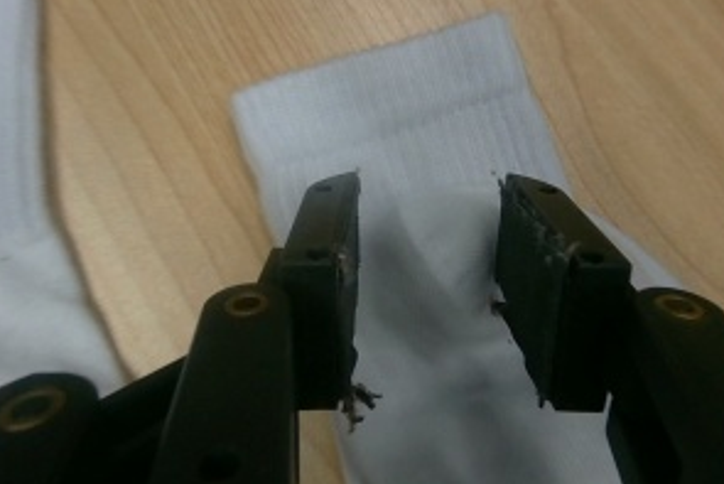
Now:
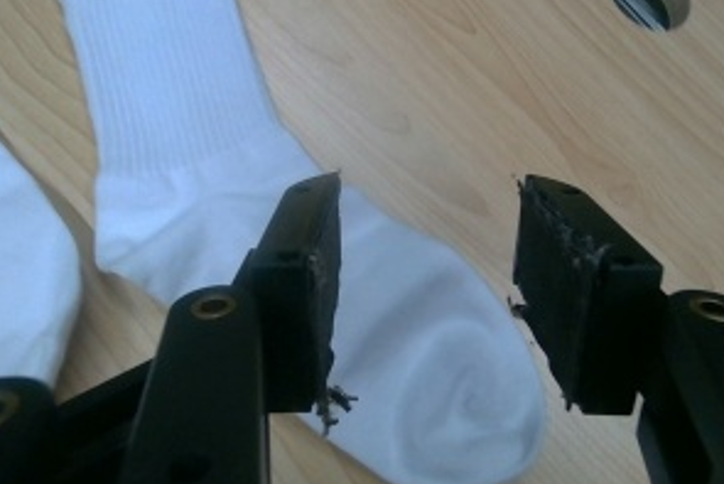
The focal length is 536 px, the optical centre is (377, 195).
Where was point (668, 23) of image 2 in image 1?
out of view
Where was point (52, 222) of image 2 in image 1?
out of view
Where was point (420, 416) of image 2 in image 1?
out of view
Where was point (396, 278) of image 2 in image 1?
out of view
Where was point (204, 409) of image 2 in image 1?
on the gripper
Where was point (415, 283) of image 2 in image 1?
out of view
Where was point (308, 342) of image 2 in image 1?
on the gripper
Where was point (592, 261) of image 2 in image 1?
on the gripper
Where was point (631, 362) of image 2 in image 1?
on the gripper
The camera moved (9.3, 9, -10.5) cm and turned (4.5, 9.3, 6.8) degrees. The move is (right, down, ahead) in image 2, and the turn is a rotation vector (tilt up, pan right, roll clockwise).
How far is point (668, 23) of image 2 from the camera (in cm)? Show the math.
Match in image 1: out of view, so can't triangulate
Estimated depth ≈ 28.9 cm
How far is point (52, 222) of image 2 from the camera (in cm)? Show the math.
Match in image 1: out of view, so can't triangulate
Estimated depth ≈ 19.6 cm
